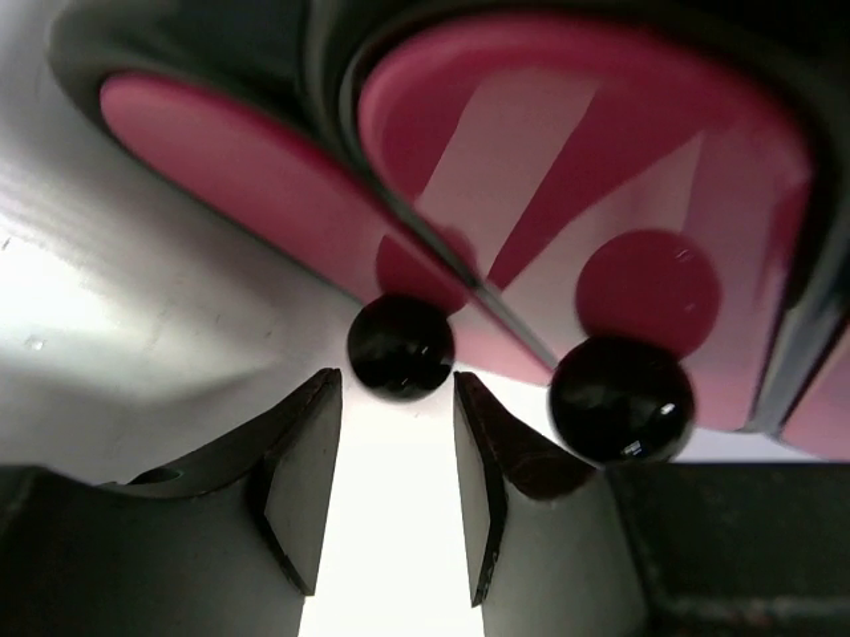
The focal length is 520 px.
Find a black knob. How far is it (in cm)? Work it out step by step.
Position in the image: (400, 348)
Opposite edges: (348, 347), (453, 347)
Size in pixels = 453 - 348 = 105 px
Real size: about 2.9 cm
Depth = focal length * real size / size in pixels = 520 * 2.9 / 105 = 14.4 cm
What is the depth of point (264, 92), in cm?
6.9
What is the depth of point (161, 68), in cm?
7.2
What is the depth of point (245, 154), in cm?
8.7
